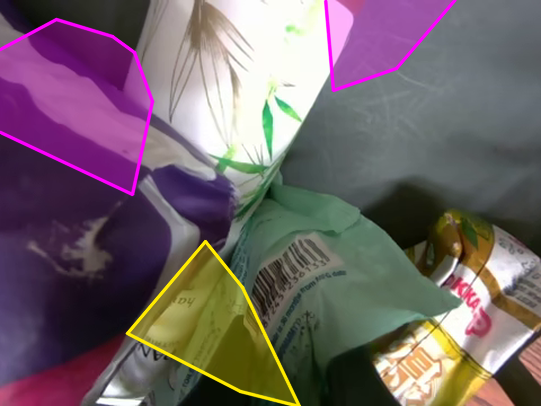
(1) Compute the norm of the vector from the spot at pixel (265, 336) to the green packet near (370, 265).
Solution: roughly 0.028 metres
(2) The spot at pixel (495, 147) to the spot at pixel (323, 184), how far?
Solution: About 0.063 metres, straight-line.
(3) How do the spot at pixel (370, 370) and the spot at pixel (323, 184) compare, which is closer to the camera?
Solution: It looks like the spot at pixel (370, 370) is nearer.
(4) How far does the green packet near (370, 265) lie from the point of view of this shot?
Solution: About 0.083 metres.
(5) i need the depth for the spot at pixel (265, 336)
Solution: It's 0.078 metres away.
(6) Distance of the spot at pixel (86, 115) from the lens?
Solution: That's 0.066 metres.
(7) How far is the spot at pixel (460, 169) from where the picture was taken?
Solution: It's roughly 0.133 metres from the lens.
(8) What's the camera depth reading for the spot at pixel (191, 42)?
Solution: Maybe 0.077 metres.
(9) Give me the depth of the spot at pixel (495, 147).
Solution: It's roughly 0.129 metres from the lens.
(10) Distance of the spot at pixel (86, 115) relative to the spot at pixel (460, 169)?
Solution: roughly 0.123 metres
